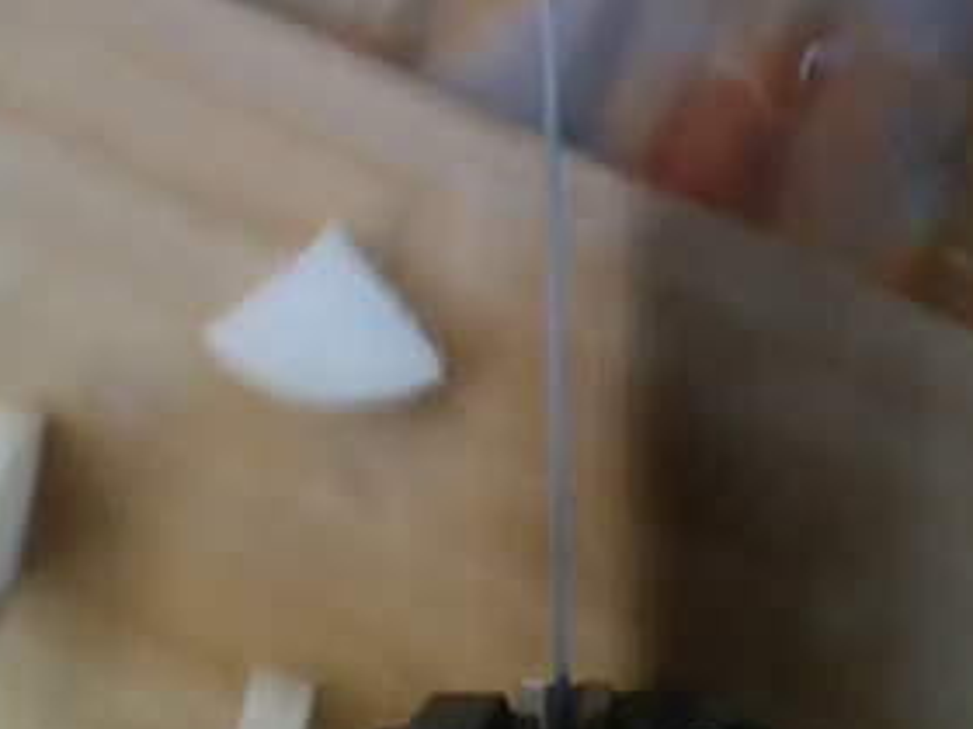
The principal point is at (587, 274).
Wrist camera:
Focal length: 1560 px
**Question:** Could you estimate the x, y, z coordinates of the radish wedge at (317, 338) relative to the camera? I'd like them in centimeters, and the axes are x forward, y right, z up.
**Answer:** [30.0, -5.2, -1.2]

